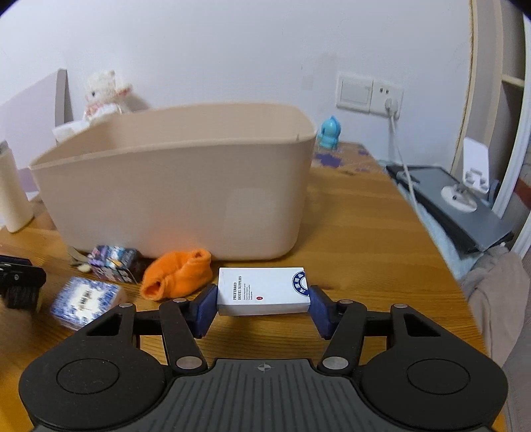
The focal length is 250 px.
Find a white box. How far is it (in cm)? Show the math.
Location: (264, 291)
Edge pixels: (263, 267), (263, 315)
Span in the image = 315 - 267 = 48 px
Actual span ≈ 2.9 cm
Distance from the camera = focal length * actual span / span in the image = 250 * 2.9 / 48 = 15.1 cm
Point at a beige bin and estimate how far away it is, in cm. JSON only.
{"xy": [179, 189], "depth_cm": 16.7}
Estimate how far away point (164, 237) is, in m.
0.197
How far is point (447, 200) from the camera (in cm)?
42.3
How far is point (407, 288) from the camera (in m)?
0.204
